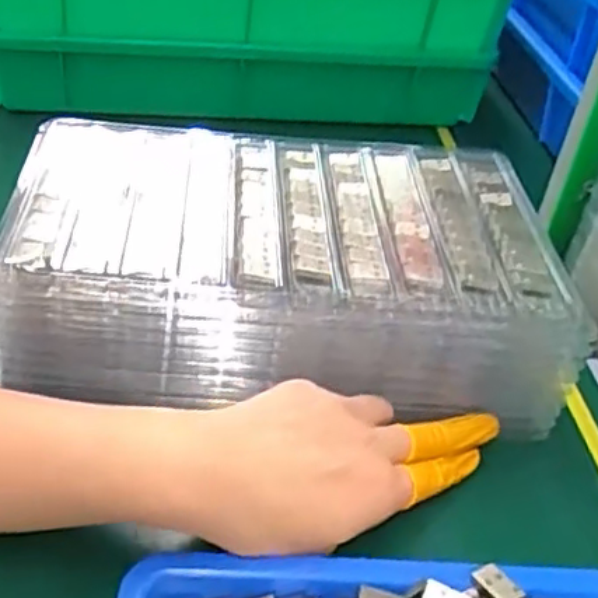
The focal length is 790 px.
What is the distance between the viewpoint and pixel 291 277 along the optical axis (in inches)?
15.77

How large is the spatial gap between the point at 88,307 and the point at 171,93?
365mm

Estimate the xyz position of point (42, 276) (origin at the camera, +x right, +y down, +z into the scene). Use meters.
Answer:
(-0.123, -0.011, 0.369)

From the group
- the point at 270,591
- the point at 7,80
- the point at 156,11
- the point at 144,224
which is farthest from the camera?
the point at 7,80

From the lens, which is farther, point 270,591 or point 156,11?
point 156,11

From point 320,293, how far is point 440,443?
0.301 ft

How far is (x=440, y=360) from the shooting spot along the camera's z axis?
1.345ft

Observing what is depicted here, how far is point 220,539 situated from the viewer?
1.069 ft

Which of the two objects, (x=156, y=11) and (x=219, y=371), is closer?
(x=219, y=371)

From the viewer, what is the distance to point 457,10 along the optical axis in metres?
0.627

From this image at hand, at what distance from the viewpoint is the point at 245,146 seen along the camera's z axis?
0.484m

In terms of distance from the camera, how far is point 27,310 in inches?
14.70

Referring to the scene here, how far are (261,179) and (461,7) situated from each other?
0.273 meters

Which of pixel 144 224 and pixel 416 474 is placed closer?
pixel 416 474

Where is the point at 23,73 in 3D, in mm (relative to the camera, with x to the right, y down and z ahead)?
(-240, -197, 656)

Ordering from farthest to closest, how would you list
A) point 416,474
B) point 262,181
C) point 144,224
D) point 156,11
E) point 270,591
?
point 156,11
point 144,224
point 262,181
point 416,474
point 270,591

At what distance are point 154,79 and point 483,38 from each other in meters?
0.275

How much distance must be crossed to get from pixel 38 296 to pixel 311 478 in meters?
0.153

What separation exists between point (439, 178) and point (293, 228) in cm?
11.2

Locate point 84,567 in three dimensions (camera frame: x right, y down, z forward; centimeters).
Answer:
(-9.4, 11.7, 34.6)

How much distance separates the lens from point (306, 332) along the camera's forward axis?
0.392 meters

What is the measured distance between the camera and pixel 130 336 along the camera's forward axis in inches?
15.19

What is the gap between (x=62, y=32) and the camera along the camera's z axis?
1.982 ft
